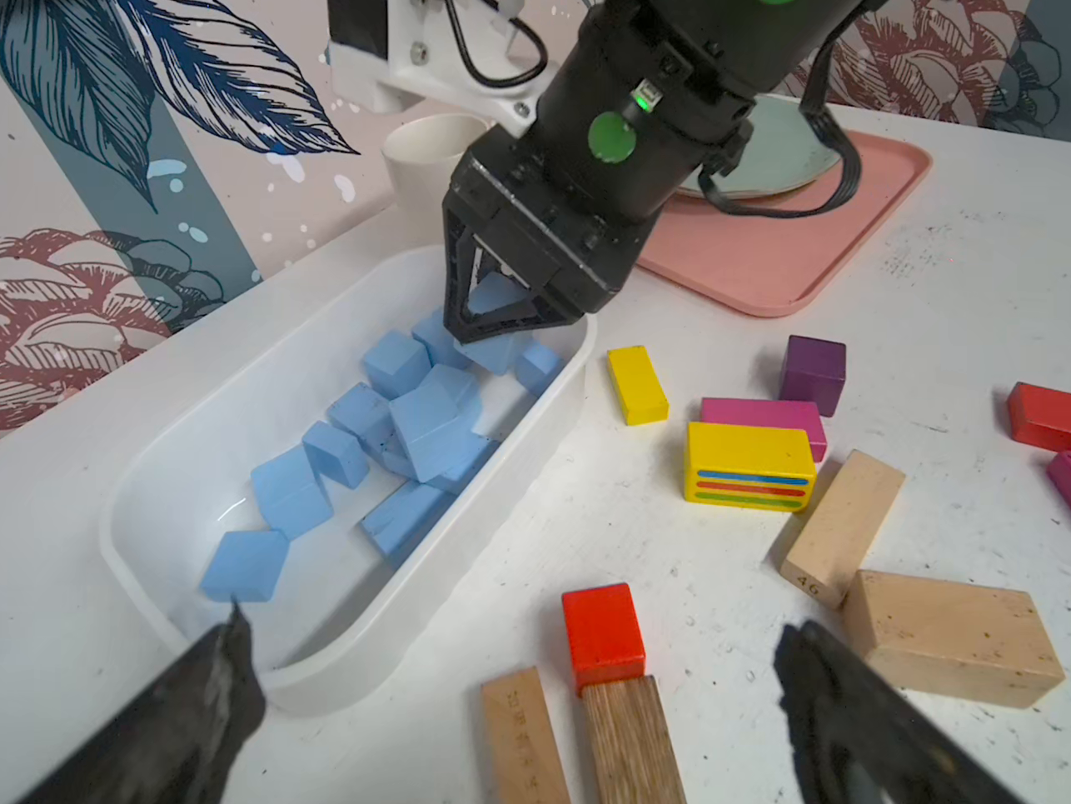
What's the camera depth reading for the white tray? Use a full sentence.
The camera is separated from the white tray by 195 millimeters.
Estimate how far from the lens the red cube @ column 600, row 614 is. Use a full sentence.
The picture puts the red cube @ column 600, row 614 at a depth of 231 millimeters.
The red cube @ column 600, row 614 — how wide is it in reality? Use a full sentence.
The width across the red cube @ column 600, row 614 works out to 28 millimeters.
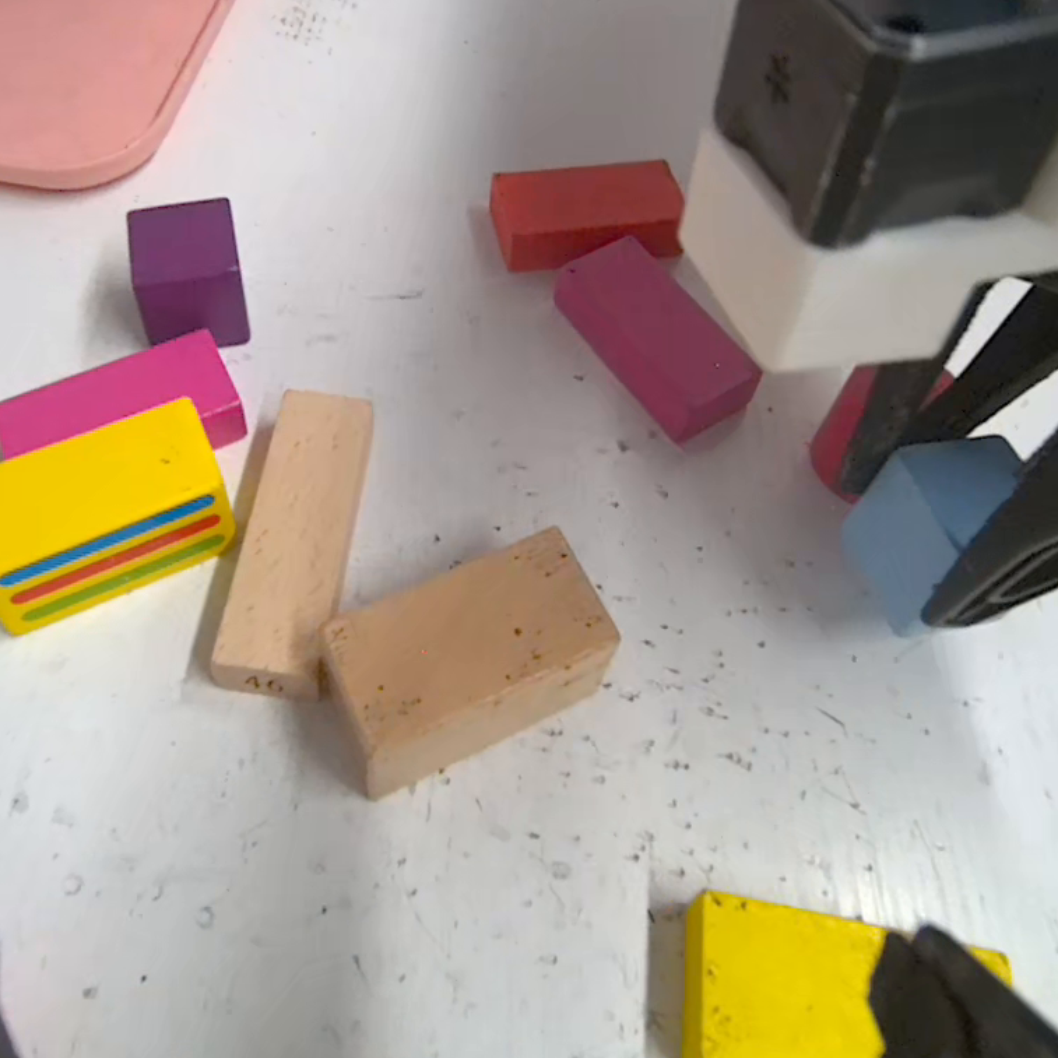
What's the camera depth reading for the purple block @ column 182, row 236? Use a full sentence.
The camera is separated from the purple block @ column 182, row 236 by 266 millimeters.
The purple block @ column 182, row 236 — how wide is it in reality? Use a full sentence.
The width across the purple block @ column 182, row 236 works out to 29 millimeters.
